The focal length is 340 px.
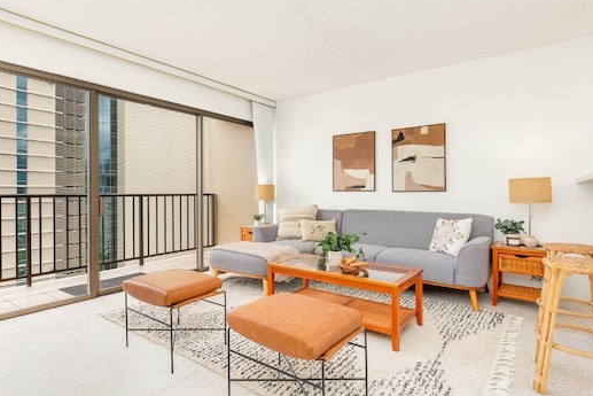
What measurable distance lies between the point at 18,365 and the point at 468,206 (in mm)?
4088

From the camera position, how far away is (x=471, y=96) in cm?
377

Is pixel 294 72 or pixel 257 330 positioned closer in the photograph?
pixel 257 330

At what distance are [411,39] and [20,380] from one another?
3850 mm

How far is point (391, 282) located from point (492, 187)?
2.05 m

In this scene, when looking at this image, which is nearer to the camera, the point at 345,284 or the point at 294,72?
the point at 345,284

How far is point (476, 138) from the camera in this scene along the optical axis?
3.76m

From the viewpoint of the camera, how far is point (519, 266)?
3054mm

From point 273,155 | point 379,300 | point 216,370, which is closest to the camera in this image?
point 216,370

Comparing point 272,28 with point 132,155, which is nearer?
point 272,28

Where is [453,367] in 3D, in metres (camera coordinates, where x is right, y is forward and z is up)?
(0.92, 2.03, -0.99)

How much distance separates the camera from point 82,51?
322 cm

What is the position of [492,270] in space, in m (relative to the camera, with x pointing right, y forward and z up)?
(1.82, 3.21, -0.67)

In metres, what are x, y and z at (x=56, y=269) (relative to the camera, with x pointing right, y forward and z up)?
(-2.87, 4.11, -0.85)

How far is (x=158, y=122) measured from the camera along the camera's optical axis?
15.8 feet

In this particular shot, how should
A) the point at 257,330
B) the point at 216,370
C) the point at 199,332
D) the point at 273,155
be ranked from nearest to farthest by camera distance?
1. the point at 257,330
2. the point at 216,370
3. the point at 199,332
4. the point at 273,155

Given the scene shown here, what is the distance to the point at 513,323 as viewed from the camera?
272 centimetres

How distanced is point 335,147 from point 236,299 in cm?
249

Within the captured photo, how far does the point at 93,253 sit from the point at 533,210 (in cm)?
440

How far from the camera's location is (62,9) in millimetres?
2617

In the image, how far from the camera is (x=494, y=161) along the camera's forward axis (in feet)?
12.0

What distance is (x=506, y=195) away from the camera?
3589 mm

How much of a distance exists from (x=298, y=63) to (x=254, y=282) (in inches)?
99.6
